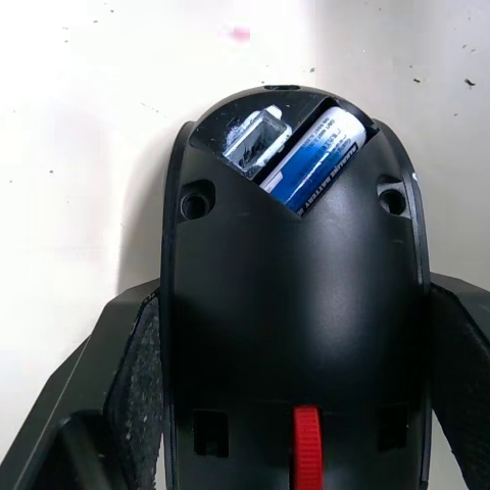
What's the z-distance of the battery at x=314, y=162 from the camera?
About 8.6 cm
Grasp planning: width of the battery at x=314, y=162?
About 1.2 cm
